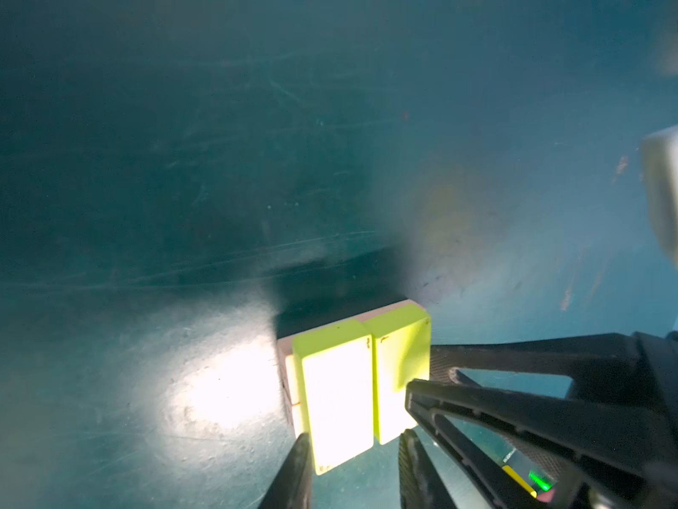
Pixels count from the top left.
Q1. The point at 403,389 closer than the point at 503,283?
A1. yes

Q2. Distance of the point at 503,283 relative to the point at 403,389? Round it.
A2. 11 centimetres

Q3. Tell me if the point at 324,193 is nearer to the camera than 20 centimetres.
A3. yes

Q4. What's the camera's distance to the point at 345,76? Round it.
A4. 11 centimetres

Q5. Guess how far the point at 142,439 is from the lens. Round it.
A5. 11 centimetres

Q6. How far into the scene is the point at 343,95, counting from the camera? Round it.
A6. 12 centimetres

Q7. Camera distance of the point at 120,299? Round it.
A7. 10 centimetres

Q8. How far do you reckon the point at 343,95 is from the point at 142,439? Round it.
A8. 15 centimetres

